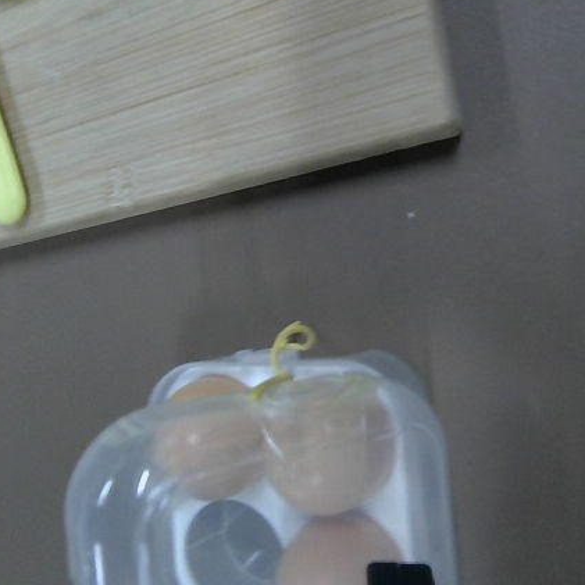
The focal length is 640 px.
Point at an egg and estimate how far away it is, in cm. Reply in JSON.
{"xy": [334, 550], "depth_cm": 19.9}
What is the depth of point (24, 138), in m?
0.29
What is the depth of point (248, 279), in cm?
26.9
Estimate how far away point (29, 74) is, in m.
0.29
